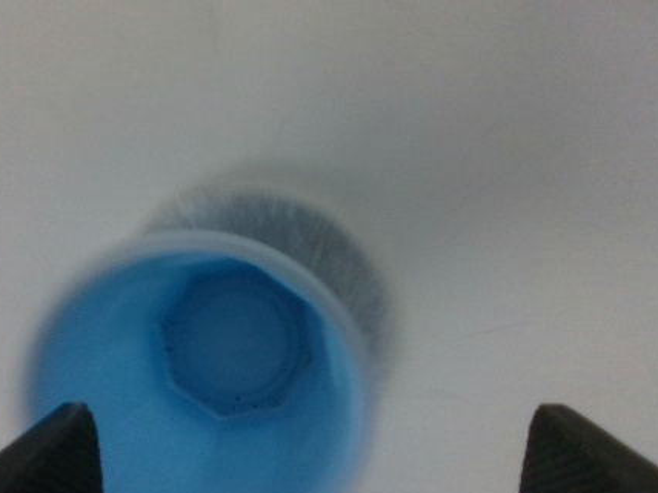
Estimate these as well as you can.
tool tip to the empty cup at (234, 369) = 9 cm
